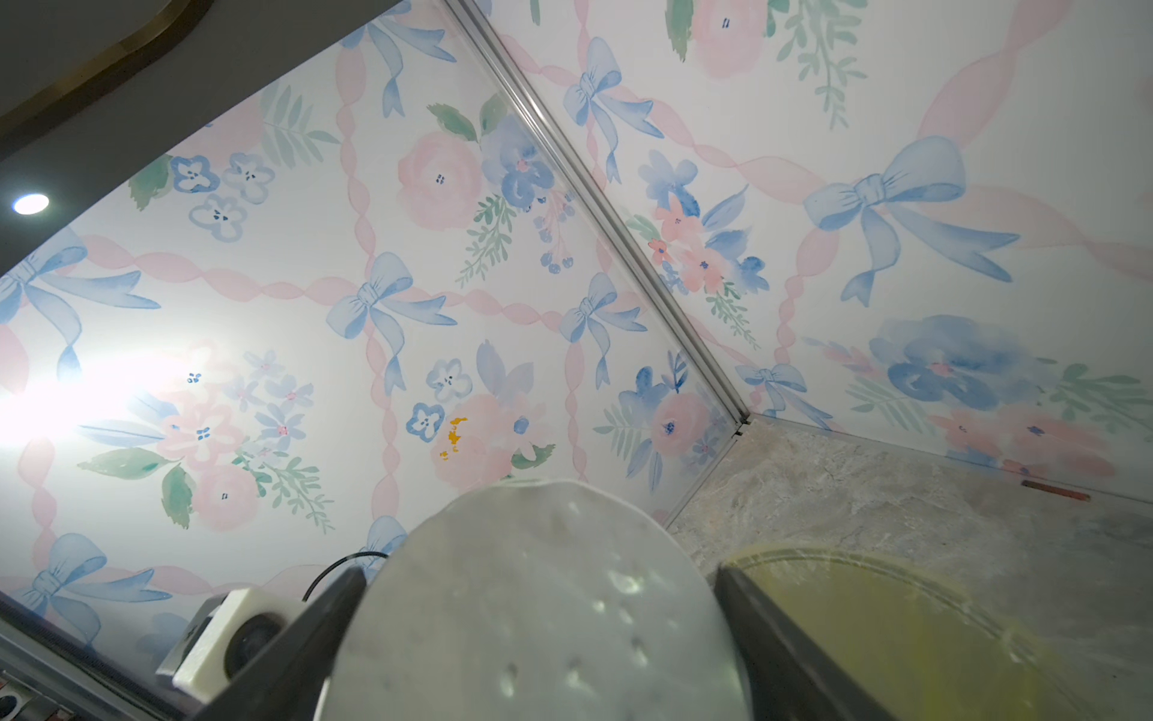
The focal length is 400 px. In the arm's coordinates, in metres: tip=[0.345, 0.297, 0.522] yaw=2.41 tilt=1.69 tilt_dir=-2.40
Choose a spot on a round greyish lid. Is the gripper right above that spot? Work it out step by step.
Round greyish lid: pixel (530, 612)
Where the gripper would land: (554, 591)
Offset right in the picture ≈ 0.004 m
Offset up in the picture ≈ -0.017 m
Picture right, in the arm's axes = (cos(yaw), sin(yaw)) = (cos(2.41), sin(2.41)) = (-0.744, 0.668)
Picture up, in the arm's axes = (-sin(yaw), cos(yaw)) = (-0.668, -0.744)
Move = offset right * picture right + offset up * picture up = 0.004 * (-0.744, 0.668) + (-0.017) * (-0.668, -0.744) = (0.008, 0.015) m
Goal = tip + move = (0.345, 0.297) + (0.008, 0.015) = (0.353, 0.312) m
Distance to move = sqrt(0.008^2 + 0.015^2) = 0.017 m
Lined up (within 0.02 m)? 0.017 < 0.02, so yes
